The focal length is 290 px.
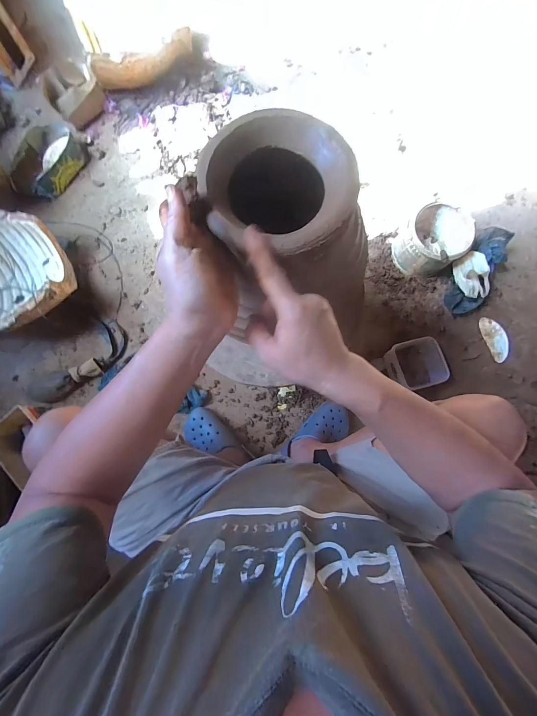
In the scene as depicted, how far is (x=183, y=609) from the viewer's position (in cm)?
19.3

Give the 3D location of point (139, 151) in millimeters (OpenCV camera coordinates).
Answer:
(-430, -691, 964)

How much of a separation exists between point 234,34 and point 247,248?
5.044 ft

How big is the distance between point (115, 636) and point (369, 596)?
16.5 centimetres

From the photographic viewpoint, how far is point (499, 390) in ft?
2.717

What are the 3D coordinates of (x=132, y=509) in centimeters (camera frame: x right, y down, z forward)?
(-21.6, 23.9, 45.6)

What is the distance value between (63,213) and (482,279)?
1.298 metres

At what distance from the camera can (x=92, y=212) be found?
0.938 metres

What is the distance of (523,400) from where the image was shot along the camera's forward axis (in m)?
0.809

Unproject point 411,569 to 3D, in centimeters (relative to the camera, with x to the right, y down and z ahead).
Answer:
(10.9, 16.2, 22.0)

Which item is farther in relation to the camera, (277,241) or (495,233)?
(495,233)

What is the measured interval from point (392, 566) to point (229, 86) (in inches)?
53.74

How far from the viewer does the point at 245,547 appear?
0.250m

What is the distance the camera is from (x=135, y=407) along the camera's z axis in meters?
0.280

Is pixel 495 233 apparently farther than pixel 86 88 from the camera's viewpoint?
No

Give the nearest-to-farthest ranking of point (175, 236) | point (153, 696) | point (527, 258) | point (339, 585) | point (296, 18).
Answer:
1. point (153, 696)
2. point (339, 585)
3. point (175, 236)
4. point (527, 258)
5. point (296, 18)

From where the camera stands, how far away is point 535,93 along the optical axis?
1.201 meters

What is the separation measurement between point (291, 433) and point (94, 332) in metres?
0.664

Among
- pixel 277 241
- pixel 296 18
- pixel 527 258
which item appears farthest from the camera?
pixel 296 18

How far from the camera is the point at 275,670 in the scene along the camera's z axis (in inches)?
5.82

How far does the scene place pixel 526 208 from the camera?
95.1cm

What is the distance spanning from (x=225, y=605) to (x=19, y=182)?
1294mm

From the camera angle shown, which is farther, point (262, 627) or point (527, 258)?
point (527, 258)
